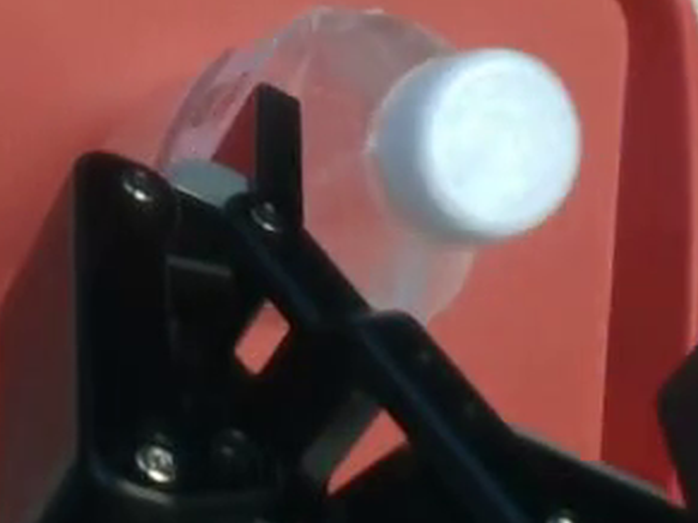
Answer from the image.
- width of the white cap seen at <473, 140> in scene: 3.5 cm
